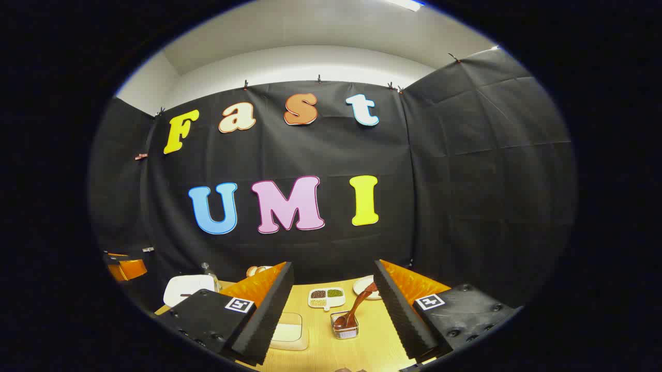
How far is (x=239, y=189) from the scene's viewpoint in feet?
2.58

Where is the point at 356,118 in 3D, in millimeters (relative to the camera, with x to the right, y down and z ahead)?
(164, -543, 1018)

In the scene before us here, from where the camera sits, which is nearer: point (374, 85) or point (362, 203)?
point (362, 203)

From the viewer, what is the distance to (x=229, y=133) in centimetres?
76.9

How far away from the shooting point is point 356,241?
35.39 inches

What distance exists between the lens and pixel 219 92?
0.72 meters

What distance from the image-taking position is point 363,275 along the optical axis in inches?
34.98

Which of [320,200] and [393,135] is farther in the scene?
[393,135]

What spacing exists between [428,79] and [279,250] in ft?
5.40

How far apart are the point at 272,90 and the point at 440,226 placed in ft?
4.73

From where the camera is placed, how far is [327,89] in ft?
3.33

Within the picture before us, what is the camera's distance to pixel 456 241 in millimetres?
703

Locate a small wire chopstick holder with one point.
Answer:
(345, 326)

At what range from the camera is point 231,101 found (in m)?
0.77

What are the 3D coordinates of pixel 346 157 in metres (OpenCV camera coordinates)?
(0.082, -0.210, 0.947)

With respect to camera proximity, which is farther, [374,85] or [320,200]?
[374,85]

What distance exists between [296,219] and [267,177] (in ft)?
0.96

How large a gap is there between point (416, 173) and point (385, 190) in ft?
0.93
